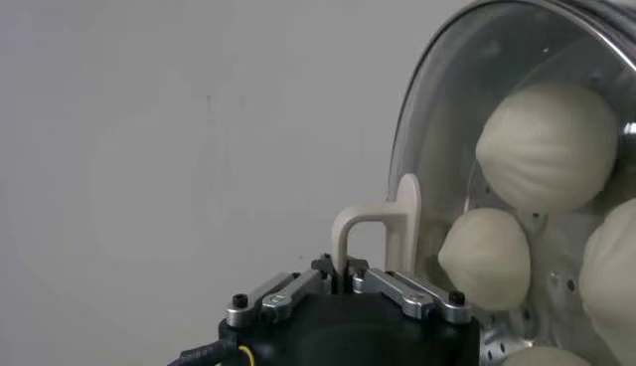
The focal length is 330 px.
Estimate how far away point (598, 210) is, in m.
0.177
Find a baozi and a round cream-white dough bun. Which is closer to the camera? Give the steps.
Baozi: pixel (608, 271), depth ≈ 11.8 cm
Round cream-white dough bun: pixel (549, 138), depth ≈ 17.2 cm
Compare the depths: 11.8 < 17.2
Closer to the camera: baozi
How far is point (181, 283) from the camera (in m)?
0.504
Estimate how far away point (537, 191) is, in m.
0.181
